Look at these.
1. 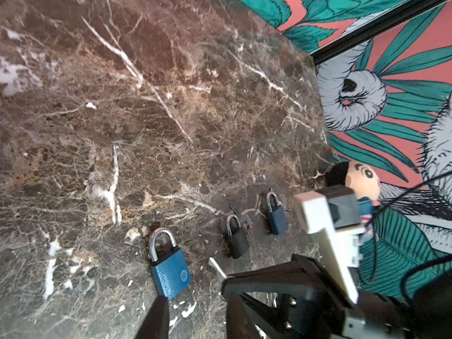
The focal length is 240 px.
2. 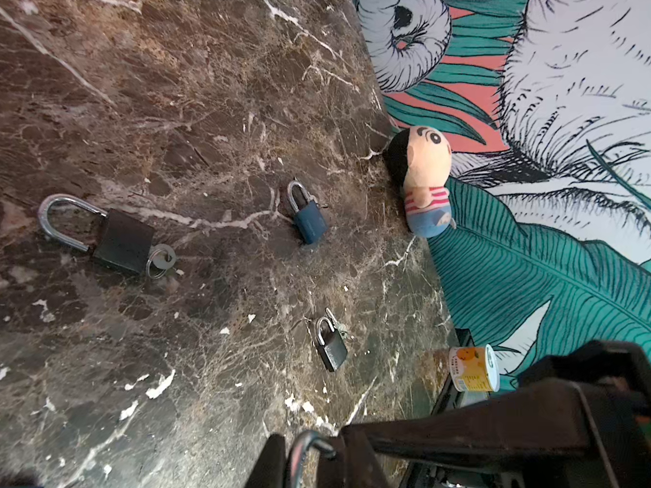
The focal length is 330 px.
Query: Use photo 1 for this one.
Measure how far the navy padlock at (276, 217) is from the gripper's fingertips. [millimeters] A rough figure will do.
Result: Approximately 324 mm.
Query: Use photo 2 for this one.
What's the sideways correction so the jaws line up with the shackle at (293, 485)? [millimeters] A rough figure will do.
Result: About 4 mm left, I think.
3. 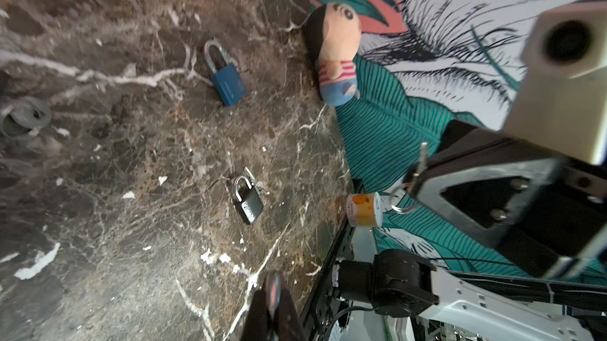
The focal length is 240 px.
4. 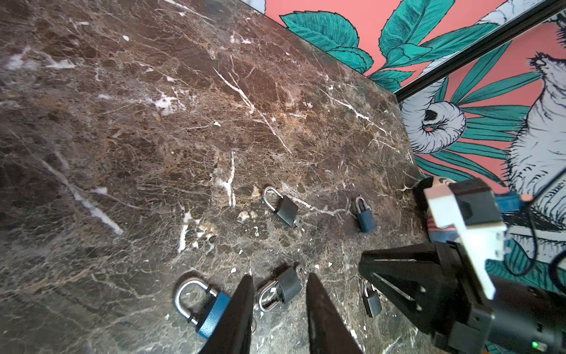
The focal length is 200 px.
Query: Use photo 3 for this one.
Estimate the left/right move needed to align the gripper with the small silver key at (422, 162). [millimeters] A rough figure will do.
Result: Estimate: 90 mm right.
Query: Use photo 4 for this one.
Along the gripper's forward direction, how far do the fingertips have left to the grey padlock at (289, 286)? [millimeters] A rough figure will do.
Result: 101 mm from the fingertips.
